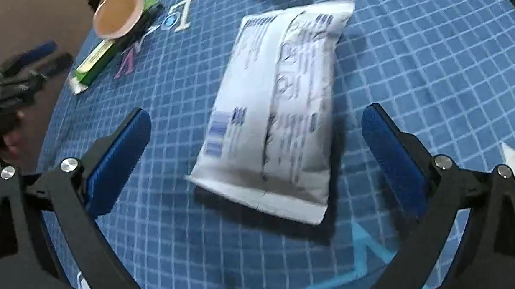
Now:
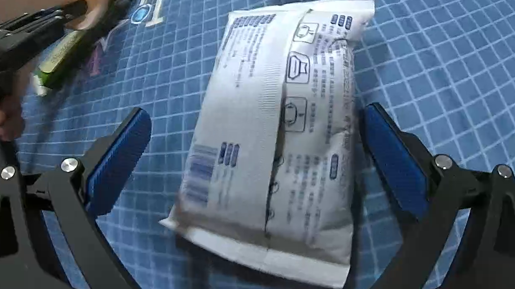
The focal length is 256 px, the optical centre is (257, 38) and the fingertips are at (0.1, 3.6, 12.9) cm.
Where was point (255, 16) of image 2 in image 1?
[262, 18]
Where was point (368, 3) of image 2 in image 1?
[349, 4]
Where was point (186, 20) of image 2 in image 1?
[209, 24]
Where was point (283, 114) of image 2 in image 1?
[276, 86]
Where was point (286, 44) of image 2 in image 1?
[281, 36]
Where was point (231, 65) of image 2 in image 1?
[242, 55]
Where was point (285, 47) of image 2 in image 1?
[280, 39]
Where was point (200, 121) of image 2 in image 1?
[218, 99]
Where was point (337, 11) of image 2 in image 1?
[322, 12]
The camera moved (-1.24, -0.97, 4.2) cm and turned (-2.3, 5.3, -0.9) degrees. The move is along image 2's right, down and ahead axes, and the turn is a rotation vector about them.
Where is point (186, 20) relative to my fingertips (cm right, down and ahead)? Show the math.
Match in image 1: (209, 24)
Lens distortion: small
With the camera's turn undone = (209, 24) rotated by (2.3, -5.3, 0.9) degrees = (184, 12)
Parallax in y = 12 - 20 = -8 px, too small to triangulate
Estimated depth ≈ 20.9 cm
Right of the camera ≈ -6.0 cm
Down from the camera ≈ -1.5 cm
Offset = (right, down, depth) - fingertips = (-6.0, -1.5, 20.9) - (0.1, 3.6, 12.9) = (-6.1, -5.1, 8.0) cm
Would the fingertips close on that exact spot? no
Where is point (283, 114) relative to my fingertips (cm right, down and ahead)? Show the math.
Match in image 1: (276, 86)
Lens distortion: small
With the camera's turn undone = (276, 86) rotated by (2.3, -5.3, 0.9) degrees = (252, 75)
Parallax in y = 75 - 114 = -39 px
Pixels from centre = 75 - 38 = 37 px
Depth = (focal length * move down - pixels from centre * move ahead) / parallax = (256 * (-0.97) - 37 * 4.2) / (-39) = (-248.32 - 155.4) / (-39) = -403.72 / (-39) = 10.4 cm
Right of the camera ≈ 1.1 cm
Down from the camera ≈ 3.2 cm
Offset = (right, down, depth) - fingertips = (1.1, 3.2, 10.4) - (0.1, 3.6, 12.9) = (1.0, -0.4, -2.5) cm
Would the fingertips close on that exact spot? maybe
